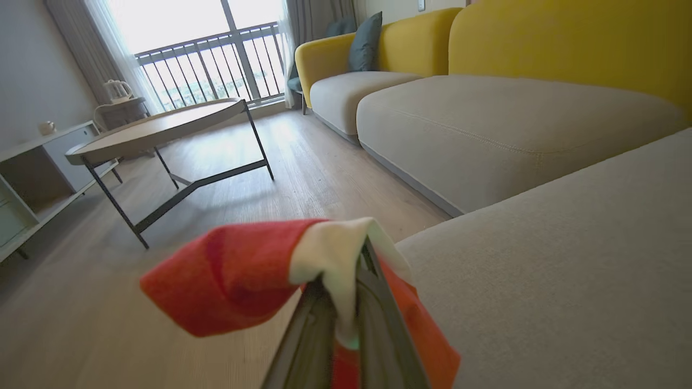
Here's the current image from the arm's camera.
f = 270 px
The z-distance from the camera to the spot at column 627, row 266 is 8.9 in.
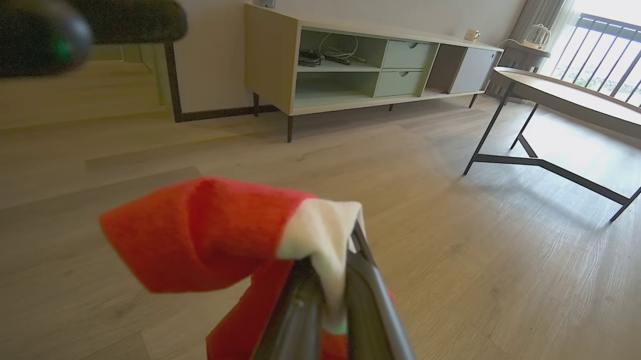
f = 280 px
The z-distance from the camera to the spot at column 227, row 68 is 53.3 in.
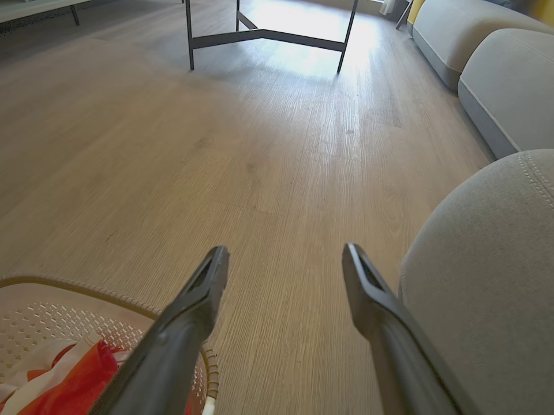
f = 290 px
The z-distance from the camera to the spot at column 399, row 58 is 69.2 in.
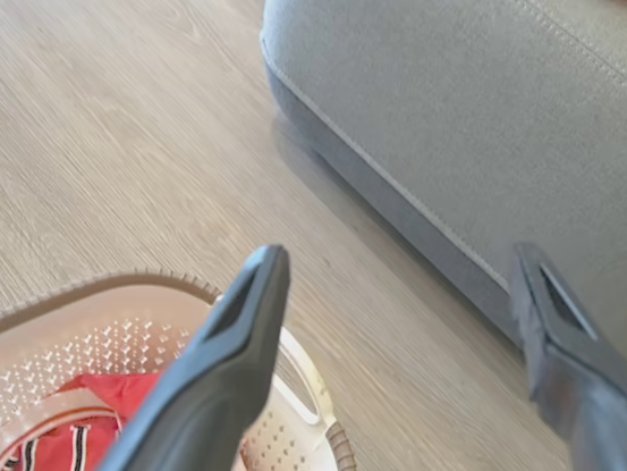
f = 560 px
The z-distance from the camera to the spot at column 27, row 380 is 15.9 in.
